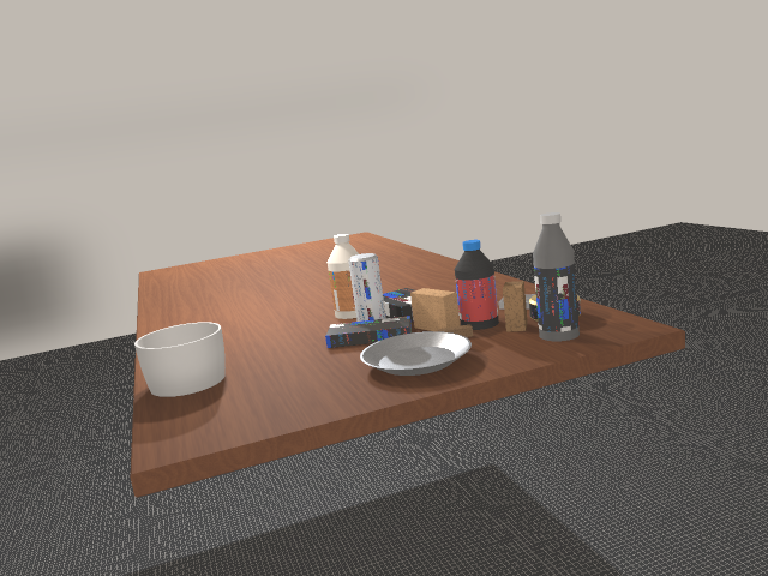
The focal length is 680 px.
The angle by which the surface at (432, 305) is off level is 90°.
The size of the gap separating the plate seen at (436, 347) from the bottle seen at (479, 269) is 8 cm.
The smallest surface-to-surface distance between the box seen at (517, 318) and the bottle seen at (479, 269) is 2 cm.
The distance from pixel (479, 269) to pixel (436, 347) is 16 cm.
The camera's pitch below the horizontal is 13°.
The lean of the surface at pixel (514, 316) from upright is 0°.
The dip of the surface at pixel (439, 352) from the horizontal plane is 2°.
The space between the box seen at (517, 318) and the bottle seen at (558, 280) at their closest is 3 cm.
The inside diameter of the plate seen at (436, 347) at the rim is 16 cm.
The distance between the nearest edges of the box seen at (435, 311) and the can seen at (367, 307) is 6 cm.
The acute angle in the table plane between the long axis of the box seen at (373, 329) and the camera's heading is 85°.
